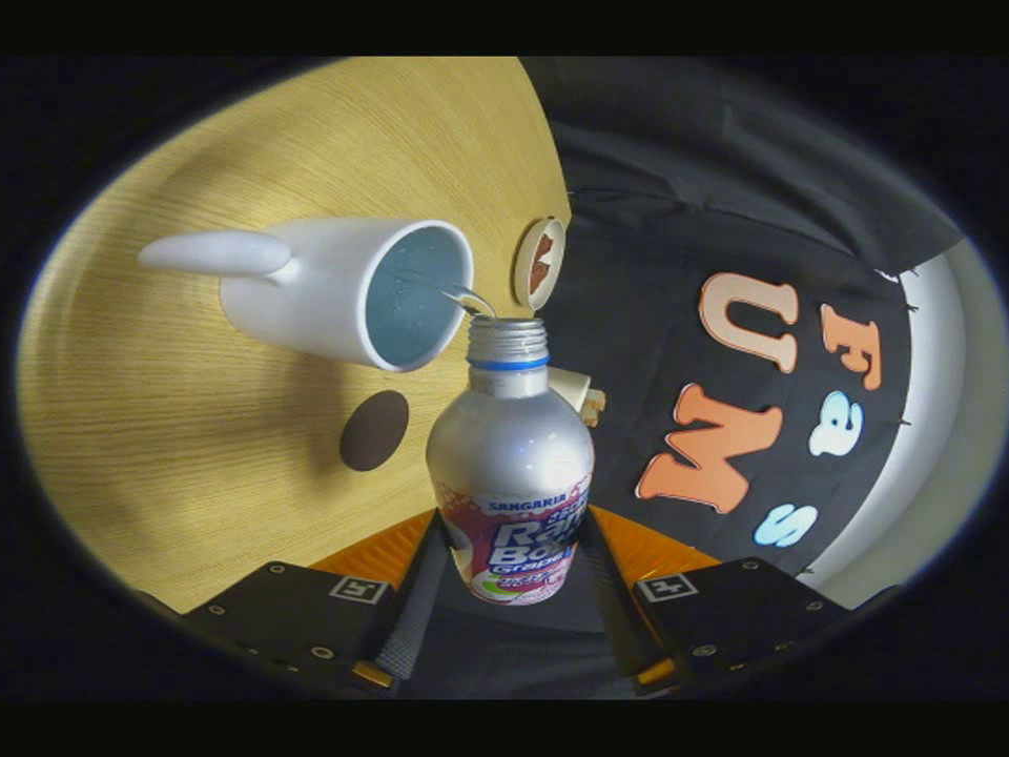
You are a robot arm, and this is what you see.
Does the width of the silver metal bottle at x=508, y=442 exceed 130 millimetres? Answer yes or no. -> No
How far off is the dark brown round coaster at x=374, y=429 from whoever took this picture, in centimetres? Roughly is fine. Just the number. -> 32
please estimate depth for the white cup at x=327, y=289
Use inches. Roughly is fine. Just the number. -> 4
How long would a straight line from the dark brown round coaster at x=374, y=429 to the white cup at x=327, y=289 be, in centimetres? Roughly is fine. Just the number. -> 24
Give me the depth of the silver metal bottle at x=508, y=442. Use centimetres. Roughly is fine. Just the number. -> 10
